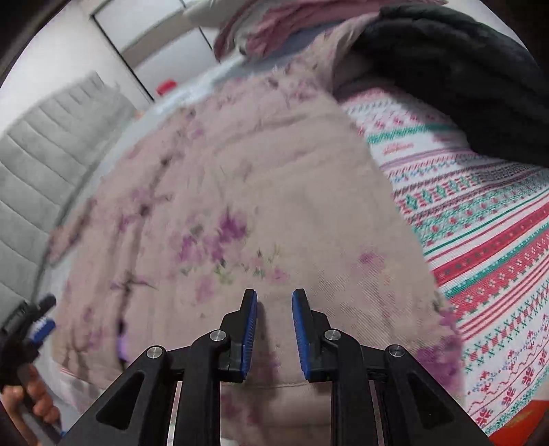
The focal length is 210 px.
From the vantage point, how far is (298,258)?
142 millimetres

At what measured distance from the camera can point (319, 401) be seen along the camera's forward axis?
92mm

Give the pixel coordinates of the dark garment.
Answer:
[463,79]

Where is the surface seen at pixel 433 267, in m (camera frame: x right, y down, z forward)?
(0.121, 0.020, 0.129)

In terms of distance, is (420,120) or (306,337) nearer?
(306,337)

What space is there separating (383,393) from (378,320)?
53 millimetres

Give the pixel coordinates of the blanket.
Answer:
[498, 257]

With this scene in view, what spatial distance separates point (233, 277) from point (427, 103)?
363 mm

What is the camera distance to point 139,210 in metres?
0.253

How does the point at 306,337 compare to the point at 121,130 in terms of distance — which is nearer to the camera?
the point at 306,337

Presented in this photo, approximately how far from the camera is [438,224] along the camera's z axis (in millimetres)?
141

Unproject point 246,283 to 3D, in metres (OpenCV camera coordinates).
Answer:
(-0.020, 0.030, 0.147)

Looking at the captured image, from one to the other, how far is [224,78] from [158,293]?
0.794 m

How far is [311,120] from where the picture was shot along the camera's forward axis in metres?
0.212

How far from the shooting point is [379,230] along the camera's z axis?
13.2 cm

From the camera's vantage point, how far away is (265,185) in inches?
7.29

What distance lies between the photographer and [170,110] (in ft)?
2.117

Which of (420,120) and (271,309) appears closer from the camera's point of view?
(271,309)

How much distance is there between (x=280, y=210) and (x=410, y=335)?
129 millimetres
